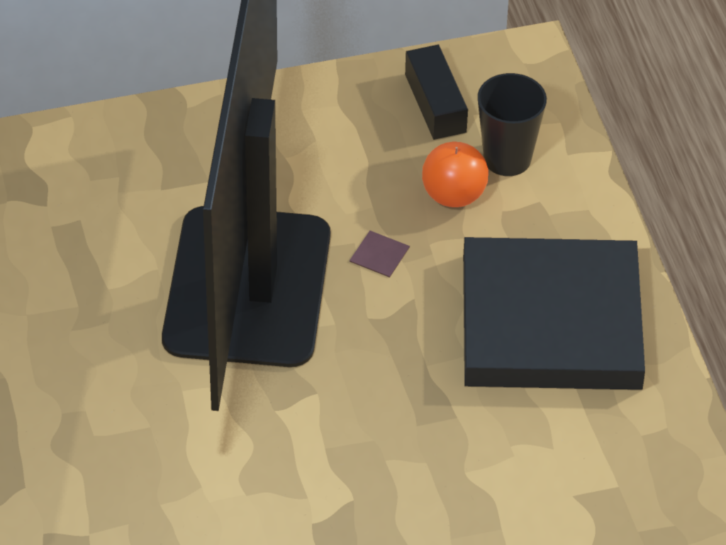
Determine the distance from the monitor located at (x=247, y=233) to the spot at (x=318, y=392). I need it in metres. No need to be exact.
0.2 m
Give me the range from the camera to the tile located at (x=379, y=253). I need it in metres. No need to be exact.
3.3 m
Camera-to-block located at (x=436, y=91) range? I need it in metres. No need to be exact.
3.4 m
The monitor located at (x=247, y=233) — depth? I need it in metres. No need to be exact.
3.2 m
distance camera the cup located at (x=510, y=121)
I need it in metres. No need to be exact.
3.3 m
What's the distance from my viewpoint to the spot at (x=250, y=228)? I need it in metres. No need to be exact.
3.2 m
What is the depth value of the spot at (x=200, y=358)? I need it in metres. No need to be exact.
3.2 m
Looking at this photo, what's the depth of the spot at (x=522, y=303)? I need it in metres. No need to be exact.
3.3 m
